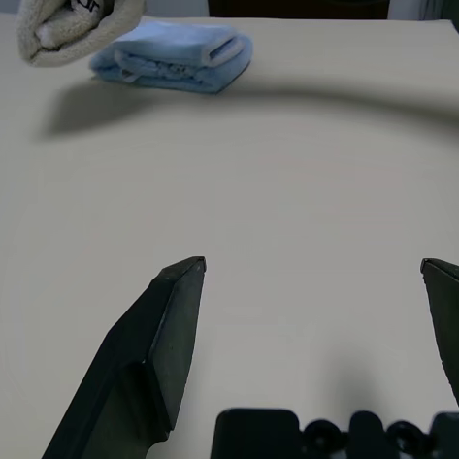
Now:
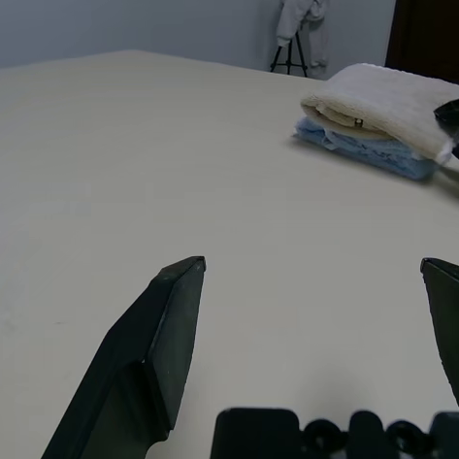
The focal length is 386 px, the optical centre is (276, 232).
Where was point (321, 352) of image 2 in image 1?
[134, 259]
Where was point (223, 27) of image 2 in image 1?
out of view
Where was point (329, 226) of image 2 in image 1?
[137, 154]
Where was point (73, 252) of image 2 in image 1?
out of view
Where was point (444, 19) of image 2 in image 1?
out of view
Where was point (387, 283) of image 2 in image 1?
[193, 189]
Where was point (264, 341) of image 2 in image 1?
[78, 267]
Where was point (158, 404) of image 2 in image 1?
on the gripper
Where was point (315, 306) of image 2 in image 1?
[127, 224]
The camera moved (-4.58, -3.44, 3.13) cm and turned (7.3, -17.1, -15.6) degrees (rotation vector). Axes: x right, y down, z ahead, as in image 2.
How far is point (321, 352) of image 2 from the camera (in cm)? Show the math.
Same point in image 1: (134, 259)
Lens distortion: small
Without the rotation = (134, 259) rotated by (-7.3, 17.1, 15.6) degrees = (245, 283)
Parallax in x = 245 - 321 = -76 px
Pixels from centre = 245 - 276 = -31 px
Depth = (focal length * move right - pixels from centre * move ahead) / parallax = (386 * (-4.58) - (-31) * 3.13) / (-76) = (-1767.88 - (-97.03)) / (-76) = -1670.85 / (-76) = 22.0 cm
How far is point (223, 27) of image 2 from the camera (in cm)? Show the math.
Same point in image 1: out of view, so can't triangulate
Depth ≈ 168.2 cm
